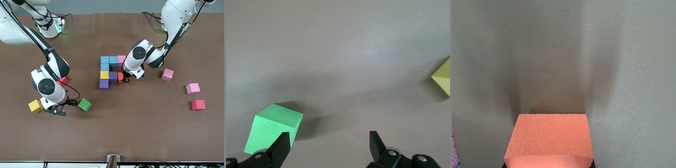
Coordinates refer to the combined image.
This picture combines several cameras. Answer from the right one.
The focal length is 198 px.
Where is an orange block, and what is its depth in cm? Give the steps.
Position in the image: (549, 147)
Endpoints: (506, 164), (590, 164)
Span in the image = 590 - 506 = 84 px
True span ~ 5.5 cm
Distance from the camera = focal length * true span / span in the image = 198 * 5.5 / 84 = 13.0 cm
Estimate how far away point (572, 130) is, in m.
0.151
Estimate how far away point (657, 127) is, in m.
0.179
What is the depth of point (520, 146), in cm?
13.3
